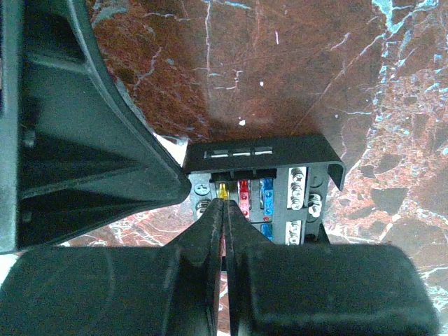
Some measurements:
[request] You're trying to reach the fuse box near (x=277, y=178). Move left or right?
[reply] right
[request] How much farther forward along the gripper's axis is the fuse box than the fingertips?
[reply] About 1.1 cm.
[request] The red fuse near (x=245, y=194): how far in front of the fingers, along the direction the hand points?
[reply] Looks like 0.6 cm.
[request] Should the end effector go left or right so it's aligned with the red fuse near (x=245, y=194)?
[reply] Pretty sure it's right.
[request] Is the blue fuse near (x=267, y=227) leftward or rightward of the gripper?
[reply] My answer: right.
